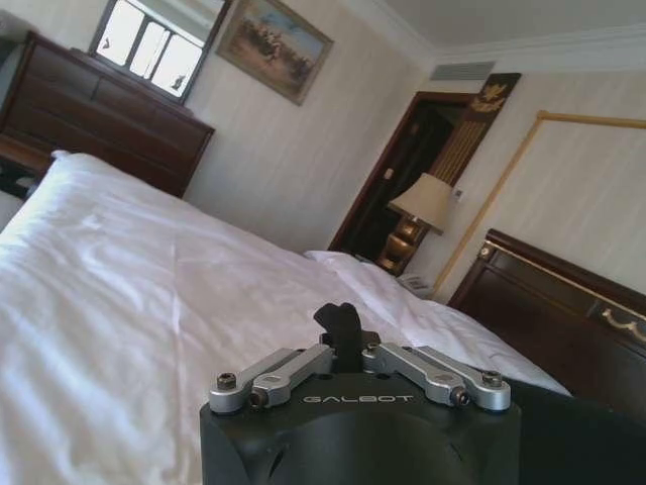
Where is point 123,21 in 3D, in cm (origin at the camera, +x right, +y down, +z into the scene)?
(-143.5, -160.4, 279.5)

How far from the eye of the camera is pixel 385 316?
1.48 metres

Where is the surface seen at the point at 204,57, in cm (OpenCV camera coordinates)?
(-93.8, -147.3, 305.2)

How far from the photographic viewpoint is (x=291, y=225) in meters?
3.87

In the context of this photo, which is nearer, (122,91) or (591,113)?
(591,113)

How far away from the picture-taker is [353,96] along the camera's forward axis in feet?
11.96

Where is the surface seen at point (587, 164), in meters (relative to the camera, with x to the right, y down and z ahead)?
(1.434, -0.459, 2.164)

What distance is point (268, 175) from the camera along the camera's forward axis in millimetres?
3614

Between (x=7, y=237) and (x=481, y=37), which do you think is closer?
(x=7, y=237)

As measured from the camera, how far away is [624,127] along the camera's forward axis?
2.08 m

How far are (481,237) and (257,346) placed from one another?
6.955 ft

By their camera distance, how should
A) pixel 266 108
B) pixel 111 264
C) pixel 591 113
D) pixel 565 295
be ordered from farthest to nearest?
pixel 266 108
pixel 591 113
pixel 565 295
pixel 111 264

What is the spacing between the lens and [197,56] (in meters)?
3.04

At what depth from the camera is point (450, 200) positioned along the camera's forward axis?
2909mm

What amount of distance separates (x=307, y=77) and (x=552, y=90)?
6.231ft

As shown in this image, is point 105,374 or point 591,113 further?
point 591,113

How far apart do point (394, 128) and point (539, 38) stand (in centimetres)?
144.8

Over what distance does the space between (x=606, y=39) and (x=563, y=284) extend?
1.54 meters

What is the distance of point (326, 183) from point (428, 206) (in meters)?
1.43

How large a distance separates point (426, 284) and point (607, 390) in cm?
110.9

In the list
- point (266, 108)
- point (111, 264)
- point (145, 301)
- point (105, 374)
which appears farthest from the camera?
point (266, 108)

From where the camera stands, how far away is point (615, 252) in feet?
6.22

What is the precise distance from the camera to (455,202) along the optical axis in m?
2.86
